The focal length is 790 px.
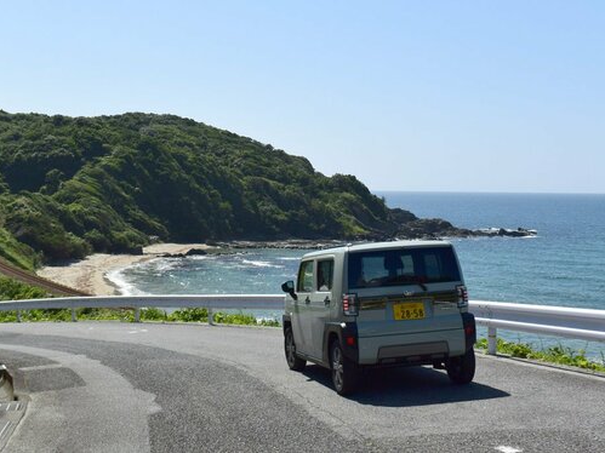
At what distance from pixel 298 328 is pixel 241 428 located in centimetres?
358

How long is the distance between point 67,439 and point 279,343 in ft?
27.2

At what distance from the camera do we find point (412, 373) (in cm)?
1138

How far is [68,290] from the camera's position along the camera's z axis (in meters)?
55.2

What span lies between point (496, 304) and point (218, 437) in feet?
21.6

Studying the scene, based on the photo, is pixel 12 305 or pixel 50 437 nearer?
pixel 50 437

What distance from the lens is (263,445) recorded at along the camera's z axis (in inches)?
288

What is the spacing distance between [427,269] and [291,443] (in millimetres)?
3373

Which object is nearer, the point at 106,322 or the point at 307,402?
the point at 307,402

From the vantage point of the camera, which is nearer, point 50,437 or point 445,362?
point 50,437

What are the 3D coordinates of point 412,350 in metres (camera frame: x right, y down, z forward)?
(1.33, 1.50, 9.58)

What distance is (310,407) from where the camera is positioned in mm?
9073

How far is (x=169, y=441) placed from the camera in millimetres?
7666

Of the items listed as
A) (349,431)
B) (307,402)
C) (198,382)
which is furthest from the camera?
(198,382)

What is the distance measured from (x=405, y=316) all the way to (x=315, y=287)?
1623 millimetres

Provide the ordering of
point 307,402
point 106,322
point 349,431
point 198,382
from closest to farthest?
point 349,431, point 307,402, point 198,382, point 106,322

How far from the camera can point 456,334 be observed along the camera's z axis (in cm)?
976

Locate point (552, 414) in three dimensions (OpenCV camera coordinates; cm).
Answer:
(250, 189, 797)

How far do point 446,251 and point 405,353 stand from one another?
1.39 metres

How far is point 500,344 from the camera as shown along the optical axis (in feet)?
45.2

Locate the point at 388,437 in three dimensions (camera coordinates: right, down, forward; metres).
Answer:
(0.79, 1.94, 7.29)

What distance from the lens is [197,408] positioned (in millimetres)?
9366

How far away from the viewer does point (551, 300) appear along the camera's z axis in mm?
64549
